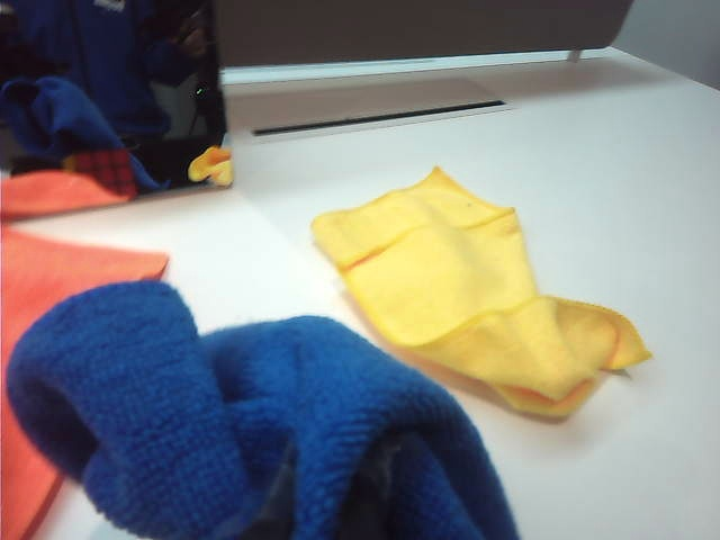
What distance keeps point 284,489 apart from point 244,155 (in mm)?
444

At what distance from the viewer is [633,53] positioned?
1.20 meters

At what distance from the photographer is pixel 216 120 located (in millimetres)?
416

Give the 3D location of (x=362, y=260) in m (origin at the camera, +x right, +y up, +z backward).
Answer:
(-0.005, 0.008, -0.359)

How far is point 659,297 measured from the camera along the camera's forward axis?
0.41 metres

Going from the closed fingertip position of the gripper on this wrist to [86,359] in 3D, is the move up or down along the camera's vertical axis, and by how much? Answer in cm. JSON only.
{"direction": "up", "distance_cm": 2.0}

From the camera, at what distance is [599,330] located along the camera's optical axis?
33.1cm

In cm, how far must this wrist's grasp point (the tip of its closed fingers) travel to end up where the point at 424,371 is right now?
22.2

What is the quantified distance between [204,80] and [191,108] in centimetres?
2.4

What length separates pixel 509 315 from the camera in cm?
29.7

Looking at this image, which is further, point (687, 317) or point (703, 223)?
point (703, 223)

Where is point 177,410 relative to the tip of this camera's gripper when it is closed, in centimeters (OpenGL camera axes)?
(-2.8, 1.1, -0.3)

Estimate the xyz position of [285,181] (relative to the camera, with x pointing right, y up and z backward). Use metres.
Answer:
(-0.077, 0.082, -0.465)

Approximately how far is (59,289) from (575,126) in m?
0.63

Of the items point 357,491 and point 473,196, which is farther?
point 473,196

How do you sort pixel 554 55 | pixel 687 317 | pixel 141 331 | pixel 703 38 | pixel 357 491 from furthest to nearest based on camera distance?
pixel 703 38, pixel 554 55, pixel 687 317, pixel 141 331, pixel 357 491

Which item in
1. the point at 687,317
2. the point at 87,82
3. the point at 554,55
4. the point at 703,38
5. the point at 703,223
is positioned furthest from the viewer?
the point at 703,38

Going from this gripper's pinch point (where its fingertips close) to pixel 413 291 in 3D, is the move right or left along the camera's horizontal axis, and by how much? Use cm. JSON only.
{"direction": "right", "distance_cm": 3.8}

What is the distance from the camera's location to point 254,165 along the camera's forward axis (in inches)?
18.86

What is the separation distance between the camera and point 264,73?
0.65 meters

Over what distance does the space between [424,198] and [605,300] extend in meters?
0.17

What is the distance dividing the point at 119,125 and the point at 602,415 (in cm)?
38.7

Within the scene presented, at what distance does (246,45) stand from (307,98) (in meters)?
0.09

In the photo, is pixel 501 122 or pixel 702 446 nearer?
pixel 702 446

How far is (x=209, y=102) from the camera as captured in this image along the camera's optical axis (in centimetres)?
40.8

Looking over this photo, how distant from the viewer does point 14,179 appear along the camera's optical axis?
361mm

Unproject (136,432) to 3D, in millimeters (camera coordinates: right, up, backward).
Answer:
(-43, -30, -95)
